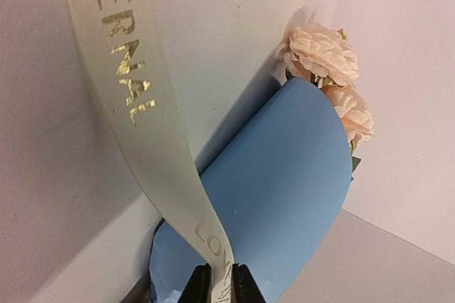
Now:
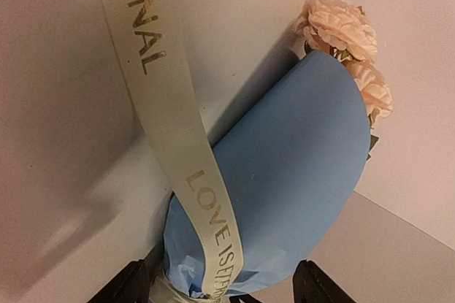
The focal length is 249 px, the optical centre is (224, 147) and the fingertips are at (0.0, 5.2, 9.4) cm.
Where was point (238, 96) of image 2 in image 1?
[219, 128]
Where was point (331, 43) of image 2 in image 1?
[313, 70]
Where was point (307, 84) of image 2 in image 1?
[288, 114]
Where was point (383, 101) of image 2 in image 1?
[365, 127]
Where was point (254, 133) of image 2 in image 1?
[236, 165]
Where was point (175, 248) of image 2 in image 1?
[161, 282]
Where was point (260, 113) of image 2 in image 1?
[241, 145]
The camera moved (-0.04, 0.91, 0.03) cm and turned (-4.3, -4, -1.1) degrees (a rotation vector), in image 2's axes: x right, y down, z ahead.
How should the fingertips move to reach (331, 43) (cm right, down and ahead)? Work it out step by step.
Match in image 1: (313, 70)
Lens distortion: too large to triangulate
Depth ≈ 17.4 cm
Right of the camera ≈ 8.5 cm
Down from the camera ≈ -8.3 cm
From the fingertips = (right, down, depth) - fingertips = (8.5, -8.3, 17.4) - (0.0, 5.2, 9.4) = (8.5, -13.5, 8.0) cm
Between the fingers? no
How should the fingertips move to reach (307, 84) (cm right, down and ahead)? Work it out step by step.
Match in image 1: (288, 114)
Lens distortion: too large to triangulate
Depth ≈ 15.6 cm
Right of the camera ≈ 5.5 cm
Down from the camera ≈ -4.2 cm
From the fingertips = (right, down, depth) - fingertips = (5.5, -4.2, 15.6) - (0.0, 5.2, 9.4) = (5.5, -9.4, 6.2) cm
Between the fingers? no
